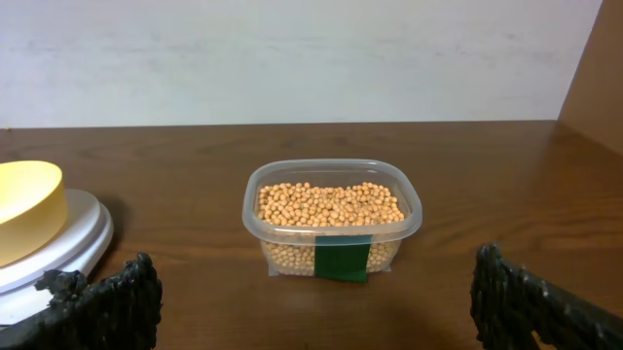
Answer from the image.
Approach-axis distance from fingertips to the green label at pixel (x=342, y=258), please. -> 14.3 cm
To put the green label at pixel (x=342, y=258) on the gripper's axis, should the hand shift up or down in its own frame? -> Down
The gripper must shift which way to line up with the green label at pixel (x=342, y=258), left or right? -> Right
